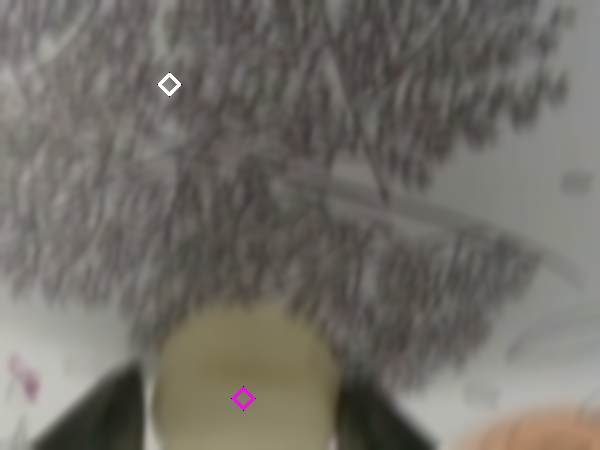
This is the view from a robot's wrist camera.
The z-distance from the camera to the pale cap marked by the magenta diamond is thirteen centimetres.
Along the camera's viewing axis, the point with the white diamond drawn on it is twelve centimetres out.
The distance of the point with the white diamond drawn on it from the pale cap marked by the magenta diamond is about five centimetres.
